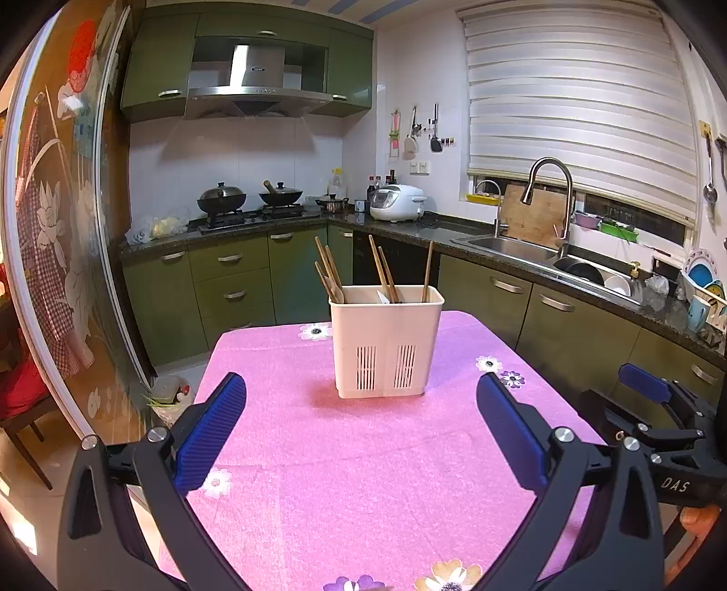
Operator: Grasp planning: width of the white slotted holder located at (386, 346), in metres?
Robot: around 0.135 metres
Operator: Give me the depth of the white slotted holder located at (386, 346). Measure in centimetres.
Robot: around 36.1 centimetres
